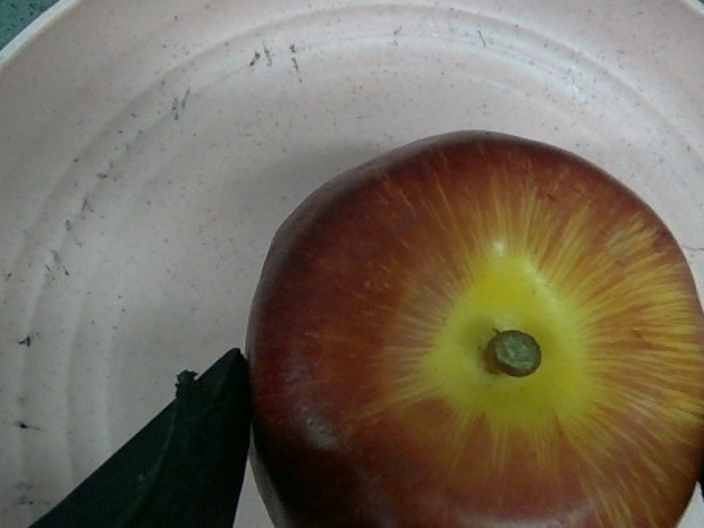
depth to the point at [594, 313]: 84 millimeters
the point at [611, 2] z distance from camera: 152 millimeters
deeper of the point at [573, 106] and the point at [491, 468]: The point at [573, 106]
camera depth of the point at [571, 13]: 155 millimeters
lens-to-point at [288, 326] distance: 87 millimeters
